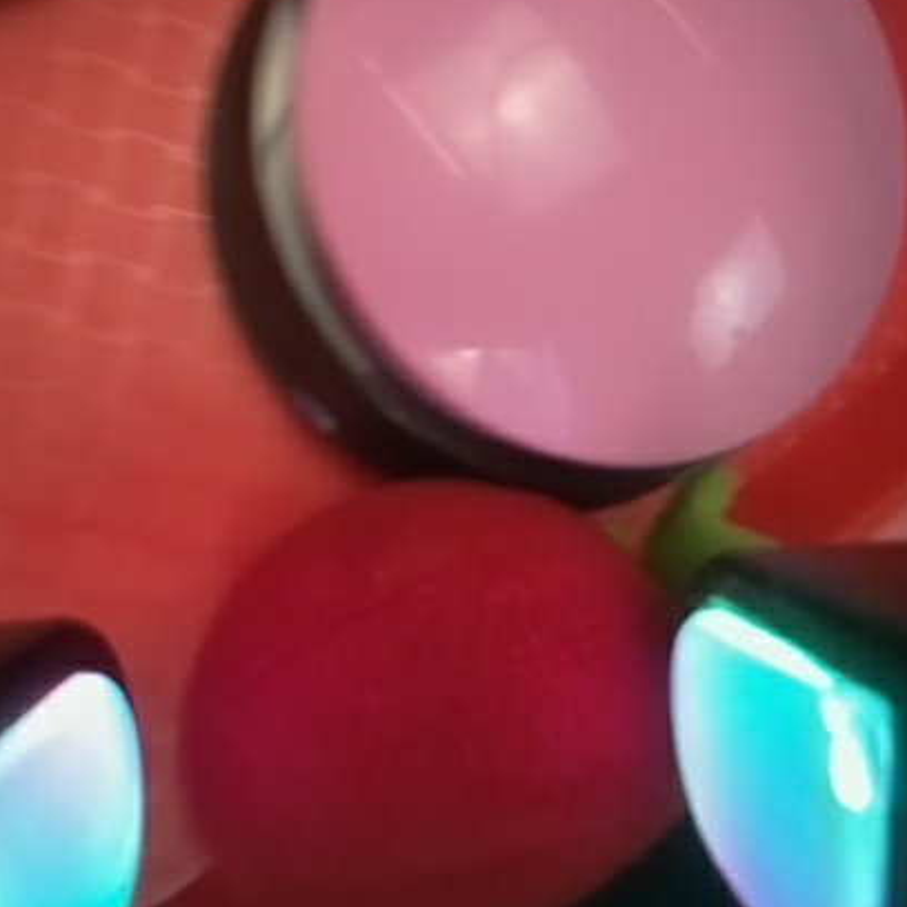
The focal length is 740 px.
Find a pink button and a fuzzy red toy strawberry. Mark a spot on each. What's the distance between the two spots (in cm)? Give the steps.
Pink button: at (599, 152), depth ~ 7.3 cm
Fuzzy red toy strawberry: at (421, 694), depth ~ 6.3 cm
Difference in the image plane ~ 5.3 cm
Depth difference = 7.3 - 6.3 = 1.0 cm
Distance = sqrt(difference in the image plane**2 + depth difference**2) = sqrt(5.3**2 + 1.0**2) = 5.4 cm
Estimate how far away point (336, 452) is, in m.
0.101
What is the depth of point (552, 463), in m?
0.076
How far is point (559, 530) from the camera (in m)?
0.074
